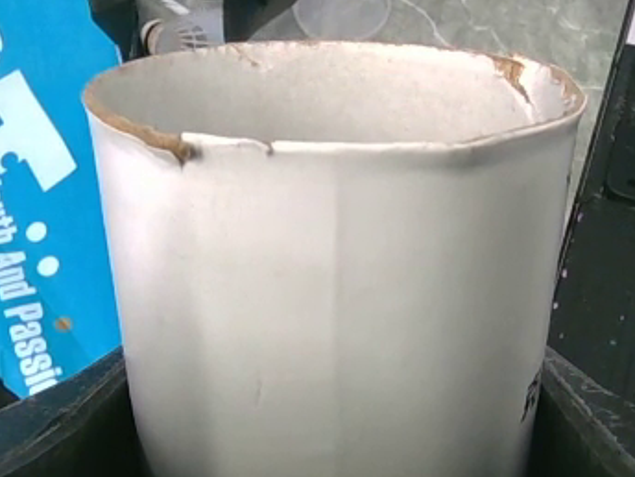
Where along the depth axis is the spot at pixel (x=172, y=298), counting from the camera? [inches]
The spot at pixel (x=172, y=298) sits about 3 inches away.
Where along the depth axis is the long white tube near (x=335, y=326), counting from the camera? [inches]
The long white tube near (x=335, y=326) sits about 3 inches away.
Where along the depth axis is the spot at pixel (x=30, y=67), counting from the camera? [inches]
The spot at pixel (x=30, y=67) sits about 18 inches away.
